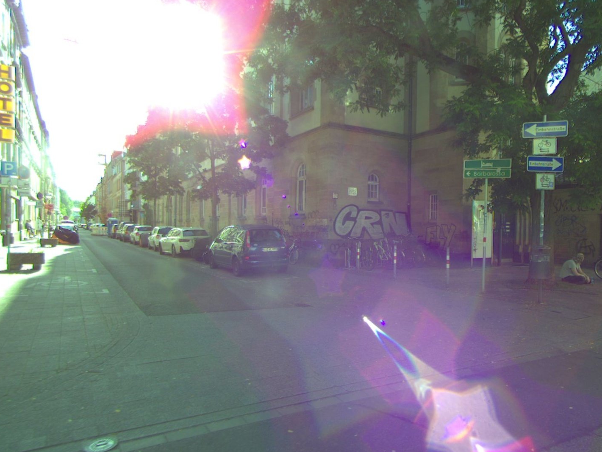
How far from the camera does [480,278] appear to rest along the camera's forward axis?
1133 cm

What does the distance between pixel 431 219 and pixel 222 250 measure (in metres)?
8.22

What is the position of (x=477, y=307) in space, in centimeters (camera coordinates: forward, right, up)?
(783, 334, -148)

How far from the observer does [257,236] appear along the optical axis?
12.9 metres

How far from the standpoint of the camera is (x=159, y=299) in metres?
8.17

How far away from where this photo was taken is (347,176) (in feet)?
52.9

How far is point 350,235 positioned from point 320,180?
2.35 meters

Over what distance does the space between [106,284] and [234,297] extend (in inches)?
130

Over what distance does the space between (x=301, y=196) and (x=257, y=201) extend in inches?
191

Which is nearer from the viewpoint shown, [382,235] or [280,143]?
[382,235]

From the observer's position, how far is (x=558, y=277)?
11175 mm

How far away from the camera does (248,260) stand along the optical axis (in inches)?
505

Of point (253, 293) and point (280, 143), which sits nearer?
point (253, 293)

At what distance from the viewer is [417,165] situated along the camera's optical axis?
17.1m

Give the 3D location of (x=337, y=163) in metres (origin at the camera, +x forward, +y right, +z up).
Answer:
(15.87, 1.40, 2.27)

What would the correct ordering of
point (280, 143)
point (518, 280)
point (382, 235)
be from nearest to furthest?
point (518, 280) < point (382, 235) < point (280, 143)

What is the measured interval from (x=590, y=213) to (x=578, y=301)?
9.88 m

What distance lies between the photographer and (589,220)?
1618cm

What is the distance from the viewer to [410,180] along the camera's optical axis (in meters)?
17.4

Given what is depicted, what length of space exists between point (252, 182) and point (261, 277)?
10.7 meters

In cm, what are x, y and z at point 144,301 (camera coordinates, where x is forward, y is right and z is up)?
(794, -296, -136)

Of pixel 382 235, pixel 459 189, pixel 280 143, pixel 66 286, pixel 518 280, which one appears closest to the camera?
pixel 66 286

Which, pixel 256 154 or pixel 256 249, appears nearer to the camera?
pixel 256 249
